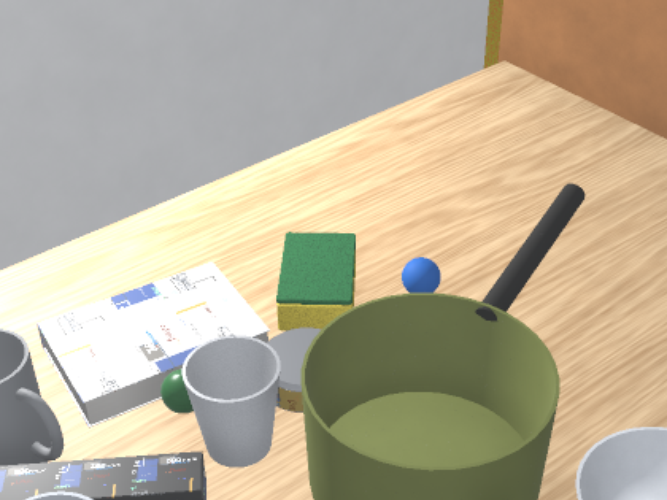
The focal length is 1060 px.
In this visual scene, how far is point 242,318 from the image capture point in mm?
1009

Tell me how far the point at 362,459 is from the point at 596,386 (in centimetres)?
30.7

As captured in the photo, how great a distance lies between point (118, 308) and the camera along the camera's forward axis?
102.3 cm

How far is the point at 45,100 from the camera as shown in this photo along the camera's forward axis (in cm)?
113.4

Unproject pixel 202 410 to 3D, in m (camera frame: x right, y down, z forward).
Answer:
(-0.106, 0.129, 0.854)

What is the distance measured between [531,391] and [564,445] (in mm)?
71

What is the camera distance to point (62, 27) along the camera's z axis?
110.8 cm

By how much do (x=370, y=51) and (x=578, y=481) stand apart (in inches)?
29.28

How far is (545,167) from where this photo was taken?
4.177ft

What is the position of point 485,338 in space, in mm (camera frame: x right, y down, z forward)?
(130, 76, 906)

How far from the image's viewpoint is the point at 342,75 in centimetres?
139.3

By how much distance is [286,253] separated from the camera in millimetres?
1075

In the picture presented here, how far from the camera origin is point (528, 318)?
1050mm

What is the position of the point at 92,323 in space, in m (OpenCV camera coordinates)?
(-0.228, 0.069, 1.006)

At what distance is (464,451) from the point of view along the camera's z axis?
2.965 feet
